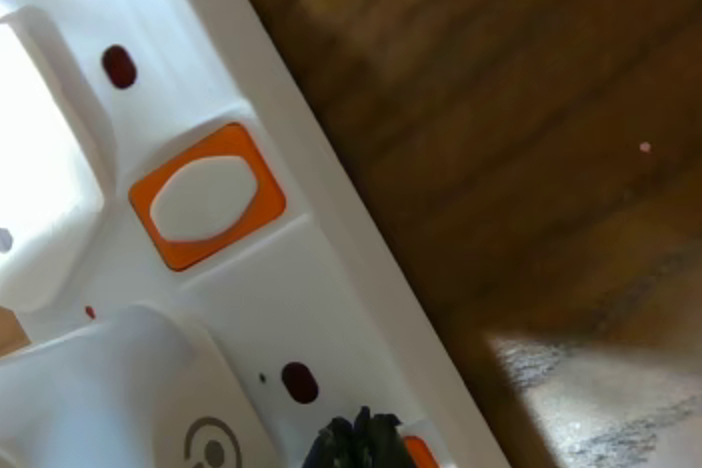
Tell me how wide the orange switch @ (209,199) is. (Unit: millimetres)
Something like 21 mm.
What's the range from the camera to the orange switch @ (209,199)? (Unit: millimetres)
The orange switch @ (209,199) sits about 97 mm away.
